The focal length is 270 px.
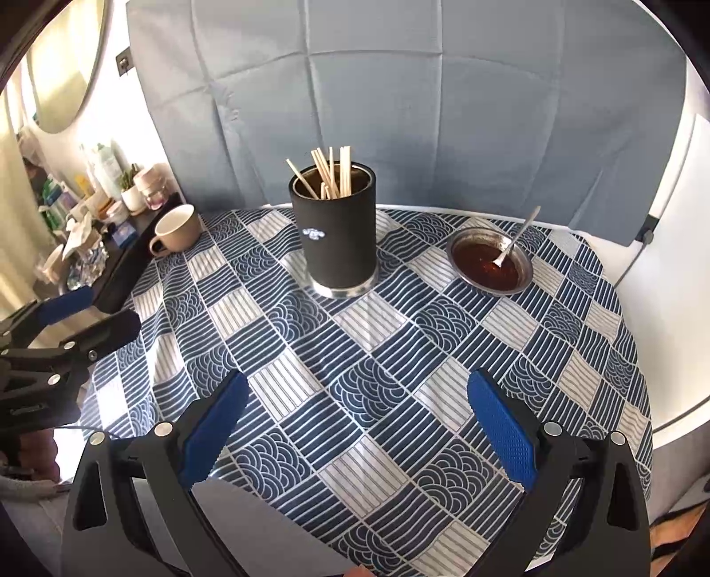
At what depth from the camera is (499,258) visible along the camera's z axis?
1.327ft

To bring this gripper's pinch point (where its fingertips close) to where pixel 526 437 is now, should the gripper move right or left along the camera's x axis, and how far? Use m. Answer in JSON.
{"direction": "right", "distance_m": 0.051}

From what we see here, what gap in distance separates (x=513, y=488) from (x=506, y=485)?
0.036 ft

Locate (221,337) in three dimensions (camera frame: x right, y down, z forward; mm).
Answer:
(-198, 62, 371)

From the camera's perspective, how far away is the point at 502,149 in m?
0.384

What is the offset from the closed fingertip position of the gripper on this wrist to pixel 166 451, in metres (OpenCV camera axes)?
(-0.055, 0.008, -0.075)

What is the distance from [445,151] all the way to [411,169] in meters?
0.074

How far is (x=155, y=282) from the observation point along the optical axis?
455mm

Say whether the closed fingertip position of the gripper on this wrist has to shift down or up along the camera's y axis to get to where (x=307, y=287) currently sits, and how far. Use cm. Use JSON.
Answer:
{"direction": "up", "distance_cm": 5.0}

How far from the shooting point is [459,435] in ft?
0.891

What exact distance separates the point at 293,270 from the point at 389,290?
0.158 metres

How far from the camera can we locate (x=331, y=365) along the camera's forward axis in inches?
13.33

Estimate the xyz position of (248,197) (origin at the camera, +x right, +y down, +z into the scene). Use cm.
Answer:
(-23.6, -21.9, 54.9)

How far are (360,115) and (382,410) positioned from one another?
442 mm

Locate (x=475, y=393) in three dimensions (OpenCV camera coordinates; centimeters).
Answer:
(5.1, 4.1, 10.2)

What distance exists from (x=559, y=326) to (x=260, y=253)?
534mm

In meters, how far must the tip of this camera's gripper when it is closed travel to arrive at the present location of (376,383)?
0.206

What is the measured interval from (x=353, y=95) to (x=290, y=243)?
283 millimetres

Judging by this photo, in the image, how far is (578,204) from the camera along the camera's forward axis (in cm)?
41.7

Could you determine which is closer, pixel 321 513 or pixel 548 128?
pixel 321 513

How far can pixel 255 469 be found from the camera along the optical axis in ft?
0.841

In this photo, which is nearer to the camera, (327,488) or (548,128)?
(327,488)

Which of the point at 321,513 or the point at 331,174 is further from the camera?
the point at 331,174

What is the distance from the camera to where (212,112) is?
0.384 m

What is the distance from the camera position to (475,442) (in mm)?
263
